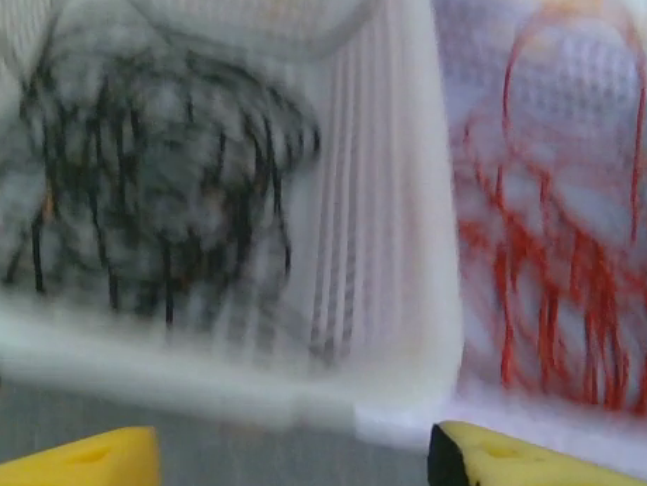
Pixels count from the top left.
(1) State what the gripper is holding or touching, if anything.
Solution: Nothing visible
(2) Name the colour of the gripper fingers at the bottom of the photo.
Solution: Yellow
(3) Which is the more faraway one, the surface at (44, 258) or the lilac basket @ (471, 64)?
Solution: lilac basket @ (471, 64)
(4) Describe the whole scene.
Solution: Two pale plastic baskets sit side by side on a grey surface, one holding a tangle of dark strands that look like cables and the other a tangle of red ones. Two yellow gripper fingers show at the bottom edge. The picture is blurry.
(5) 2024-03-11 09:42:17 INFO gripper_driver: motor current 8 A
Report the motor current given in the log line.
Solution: 8 A
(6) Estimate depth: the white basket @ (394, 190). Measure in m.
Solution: 0.272
